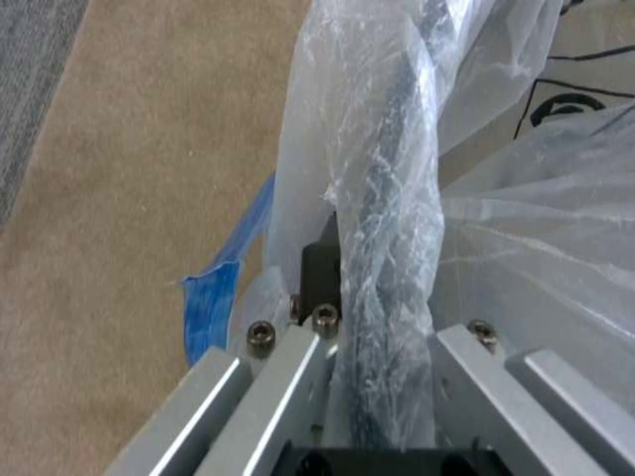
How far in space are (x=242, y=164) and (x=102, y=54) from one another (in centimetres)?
25.2

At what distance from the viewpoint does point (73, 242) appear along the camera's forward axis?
1.362ft

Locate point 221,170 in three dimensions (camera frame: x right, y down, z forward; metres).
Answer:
(-0.145, -0.079, 0.490)

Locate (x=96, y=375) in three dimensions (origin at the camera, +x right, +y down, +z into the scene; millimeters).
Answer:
(-275, 128, 398)

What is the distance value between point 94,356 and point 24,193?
0.188m

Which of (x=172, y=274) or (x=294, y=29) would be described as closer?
(x=172, y=274)

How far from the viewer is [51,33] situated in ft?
1.634

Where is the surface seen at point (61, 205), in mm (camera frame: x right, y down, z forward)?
(-338, -34, 422)

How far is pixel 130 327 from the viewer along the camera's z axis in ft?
1.358

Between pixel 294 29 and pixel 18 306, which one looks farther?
pixel 294 29

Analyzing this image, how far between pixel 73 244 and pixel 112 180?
80 mm

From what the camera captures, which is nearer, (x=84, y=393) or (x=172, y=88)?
(x=84, y=393)

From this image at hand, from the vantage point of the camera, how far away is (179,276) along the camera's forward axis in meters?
0.436

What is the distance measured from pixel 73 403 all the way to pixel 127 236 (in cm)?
16.6

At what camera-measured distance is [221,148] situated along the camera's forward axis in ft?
1.644

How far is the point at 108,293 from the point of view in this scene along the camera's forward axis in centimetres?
41.5

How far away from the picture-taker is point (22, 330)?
39.1 centimetres

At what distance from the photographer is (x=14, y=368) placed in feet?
1.261

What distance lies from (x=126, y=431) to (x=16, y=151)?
32.5cm

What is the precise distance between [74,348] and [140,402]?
96mm

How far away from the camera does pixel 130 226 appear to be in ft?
1.429
